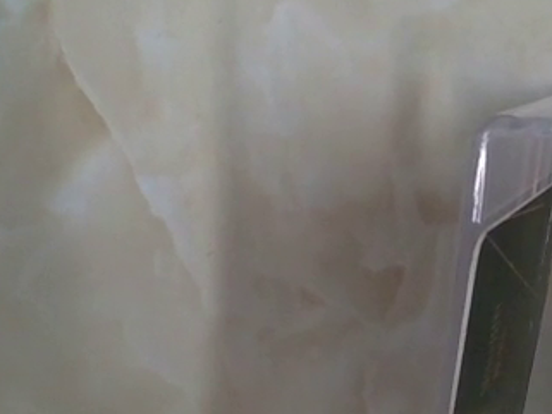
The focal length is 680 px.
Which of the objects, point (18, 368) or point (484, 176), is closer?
point (484, 176)

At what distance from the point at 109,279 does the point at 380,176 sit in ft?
0.234

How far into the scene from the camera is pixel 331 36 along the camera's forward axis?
14.4 cm

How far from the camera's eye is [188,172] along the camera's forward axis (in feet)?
0.516

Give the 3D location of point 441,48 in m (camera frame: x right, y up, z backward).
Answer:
(0.034, 0.032, -0.139)

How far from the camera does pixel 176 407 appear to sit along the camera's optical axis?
17.4cm

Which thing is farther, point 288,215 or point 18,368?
point 18,368

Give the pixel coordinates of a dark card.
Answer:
(509, 349)

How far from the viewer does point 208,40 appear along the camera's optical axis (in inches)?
5.88

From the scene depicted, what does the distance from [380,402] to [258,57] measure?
0.086 m

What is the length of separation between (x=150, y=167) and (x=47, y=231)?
32 mm

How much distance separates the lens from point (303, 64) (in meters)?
0.146

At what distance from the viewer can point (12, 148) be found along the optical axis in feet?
0.543

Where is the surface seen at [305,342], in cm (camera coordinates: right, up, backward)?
(0.7, -3.3, -16.1)

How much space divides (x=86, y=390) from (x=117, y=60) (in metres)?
0.085

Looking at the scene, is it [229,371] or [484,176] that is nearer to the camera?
[484,176]

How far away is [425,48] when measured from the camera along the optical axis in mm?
140

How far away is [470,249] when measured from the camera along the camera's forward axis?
14.7 cm
